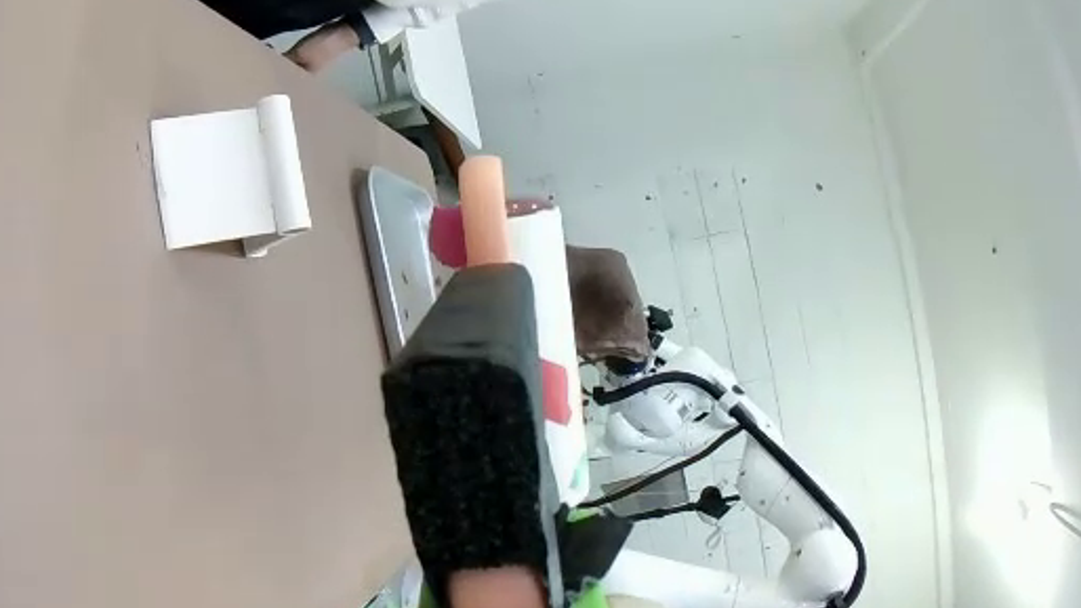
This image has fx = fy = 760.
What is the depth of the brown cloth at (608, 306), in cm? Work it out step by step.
True size ≈ 15.5 cm
Endpoints: (602, 249), (613, 354)
Size in the image = sqrt((613 - 602)^2 + (354 - 249)^2) = 106 px
Distance from the camera = focal length * true size / size in the image = 760 * 15.5 / 106 = 111.1 cm
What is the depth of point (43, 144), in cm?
38.9
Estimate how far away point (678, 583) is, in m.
1.127
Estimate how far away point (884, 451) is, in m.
3.840
